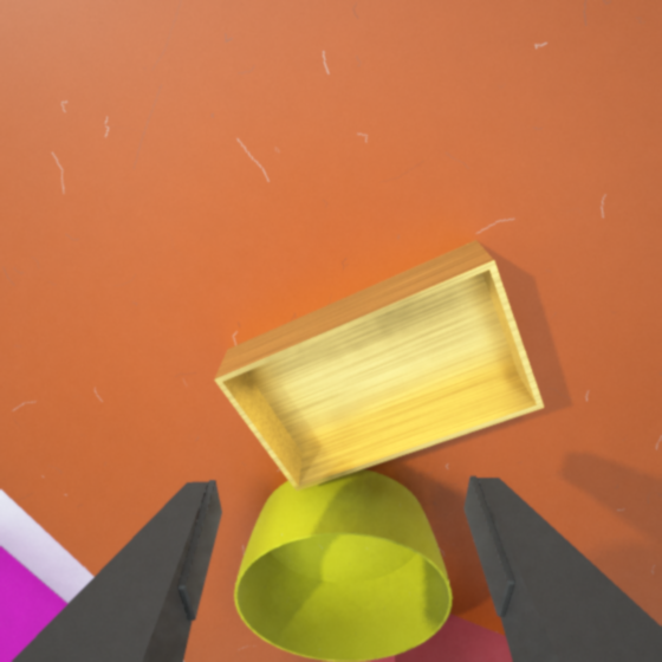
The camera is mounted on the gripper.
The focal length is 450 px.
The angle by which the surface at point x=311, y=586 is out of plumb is 11°.
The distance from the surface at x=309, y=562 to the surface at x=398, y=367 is 115 mm.
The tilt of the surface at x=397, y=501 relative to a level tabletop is 81°.
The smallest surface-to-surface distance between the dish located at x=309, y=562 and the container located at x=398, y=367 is 7 mm.
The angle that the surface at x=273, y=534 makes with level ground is 87°.
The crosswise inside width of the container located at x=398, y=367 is 52 mm.
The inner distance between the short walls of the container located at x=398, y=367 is 88 mm.
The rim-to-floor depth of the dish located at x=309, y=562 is 32 mm.
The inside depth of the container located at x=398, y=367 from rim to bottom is 17 mm.
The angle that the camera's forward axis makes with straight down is 28°.
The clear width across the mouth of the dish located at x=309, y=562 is 82 mm.
